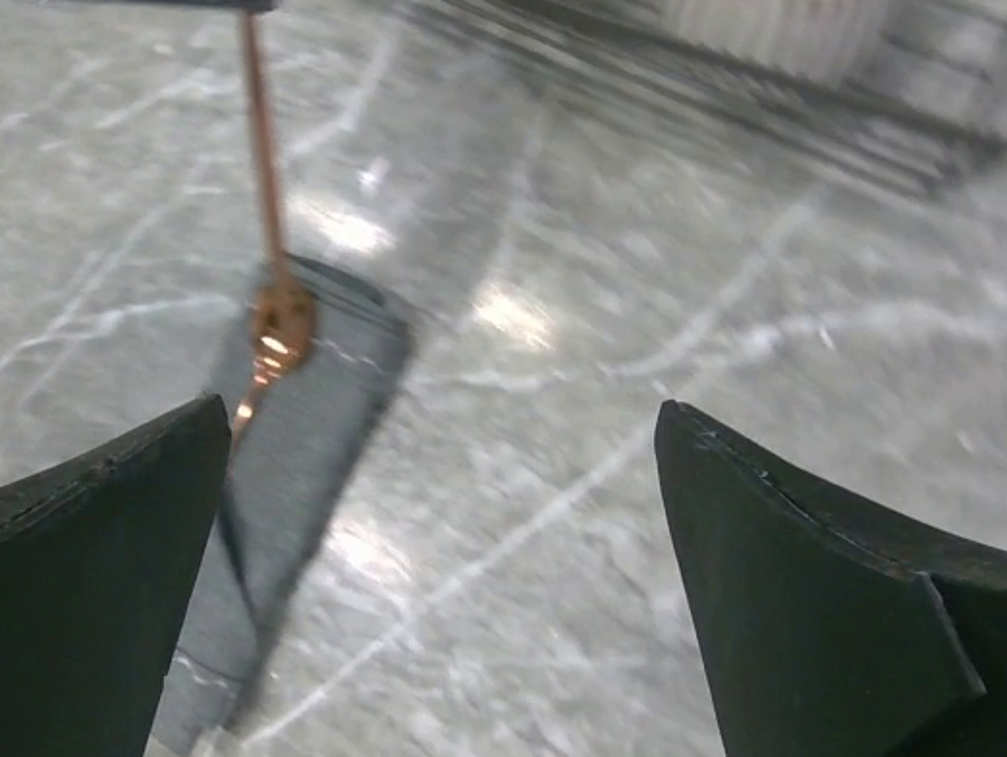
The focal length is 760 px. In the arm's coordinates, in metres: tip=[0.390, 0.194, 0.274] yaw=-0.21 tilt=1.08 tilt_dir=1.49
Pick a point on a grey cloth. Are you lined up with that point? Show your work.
Grey cloth: pixel (305, 437)
Where the gripper would land, going straight down: (578, 451)
Offset right in the picture ≈ -0.144 m
Offset up in the picture ≈ 0.008 m
Picture right, in the arm's axes = (cos(yaw), sin(yaw)) = (cos(-0.21), sin(-0.21)) = (0.978, -0.208)
Picture up, in the arm's axes = (-sin(yaw), cos(yaw)) = (0.208, 0.978)
Move = offset right * picture right + offset up * picture up = -0.144 * (0.978, -0.208) + 0.008 * (0.208, 0.978) = (-0.139, 0.038) m
Target = tip + move = (0.390, 0.194) + (-0.139, 0.038) = (0.251, 0.232) m
Length of the move = sqrt((-0.139)^2 + 0.038^2) = 0.144 m
Lined up (within 0.02 m)? 0.144 >= 0.02, so no
